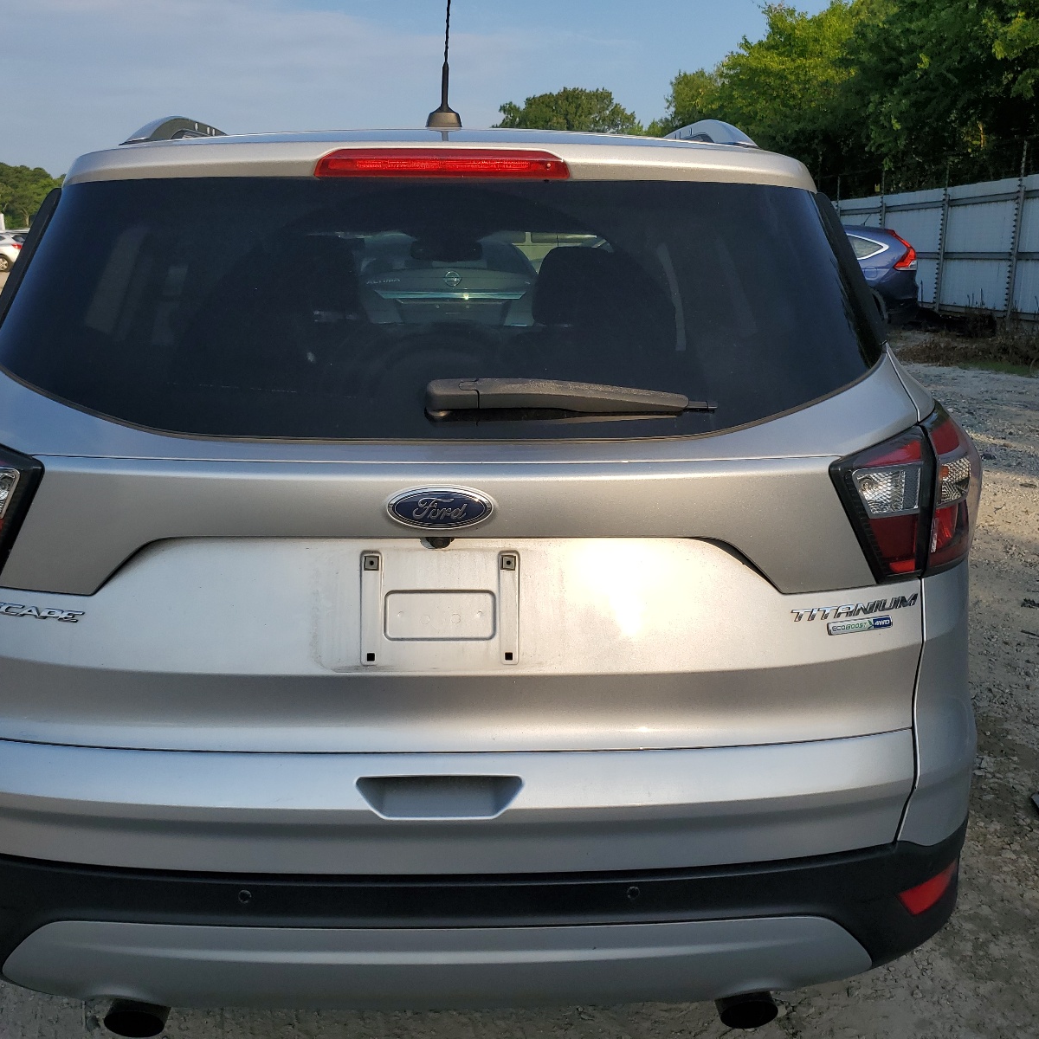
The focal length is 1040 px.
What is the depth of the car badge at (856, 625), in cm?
141.8
